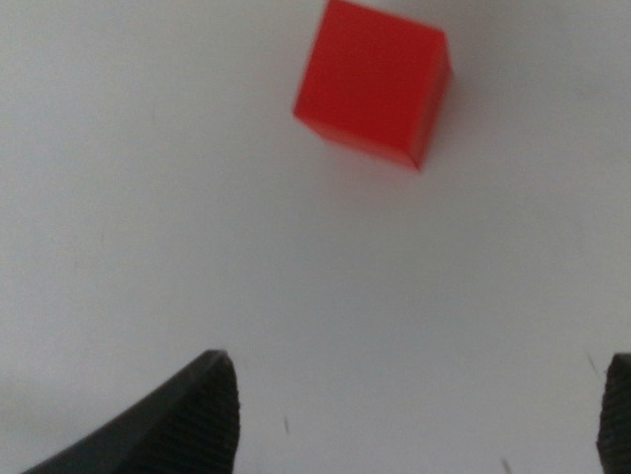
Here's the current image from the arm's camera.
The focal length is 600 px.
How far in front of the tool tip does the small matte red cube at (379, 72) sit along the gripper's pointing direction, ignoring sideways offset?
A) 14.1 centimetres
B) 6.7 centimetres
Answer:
A)
